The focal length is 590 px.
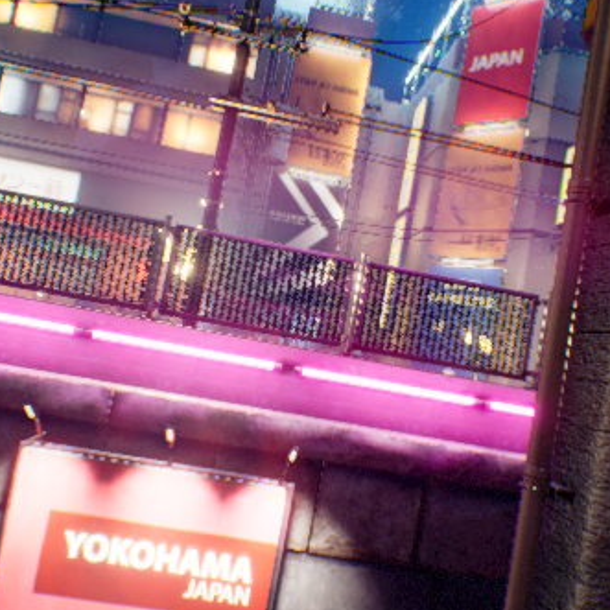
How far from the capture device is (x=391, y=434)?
265 inches

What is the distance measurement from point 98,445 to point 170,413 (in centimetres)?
88

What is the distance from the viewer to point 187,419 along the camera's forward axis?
6383mm

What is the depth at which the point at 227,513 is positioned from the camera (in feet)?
19.5

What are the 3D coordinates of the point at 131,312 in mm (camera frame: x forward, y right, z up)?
(19056, -5605, -231)

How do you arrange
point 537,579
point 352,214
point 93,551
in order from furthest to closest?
point 352,214 > point 93,551 > point 537,579

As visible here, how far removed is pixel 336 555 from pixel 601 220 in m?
4.50

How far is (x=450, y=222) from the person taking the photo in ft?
65.8

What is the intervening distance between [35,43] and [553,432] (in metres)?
21.0

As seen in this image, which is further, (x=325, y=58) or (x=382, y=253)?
(x=382, y=253)

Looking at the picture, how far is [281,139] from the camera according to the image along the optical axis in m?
16.5

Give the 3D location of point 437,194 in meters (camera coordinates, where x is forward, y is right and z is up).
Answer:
(20.79, 4.68, 3.91)

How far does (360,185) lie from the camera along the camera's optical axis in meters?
24.0

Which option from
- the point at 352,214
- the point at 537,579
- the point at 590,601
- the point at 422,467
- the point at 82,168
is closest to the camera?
the point at 590,601

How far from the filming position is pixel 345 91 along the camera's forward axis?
2064 cm

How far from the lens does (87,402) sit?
20.6 feet

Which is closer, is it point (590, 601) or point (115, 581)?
point (590, 601)

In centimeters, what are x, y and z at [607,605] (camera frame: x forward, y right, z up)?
(462, 235, -233)

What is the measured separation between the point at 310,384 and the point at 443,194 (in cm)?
1495

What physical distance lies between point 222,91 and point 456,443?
664 inches

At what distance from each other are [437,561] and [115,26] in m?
21.1

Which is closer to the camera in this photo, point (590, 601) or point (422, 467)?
point (590, 601)

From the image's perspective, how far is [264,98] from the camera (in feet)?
59.1
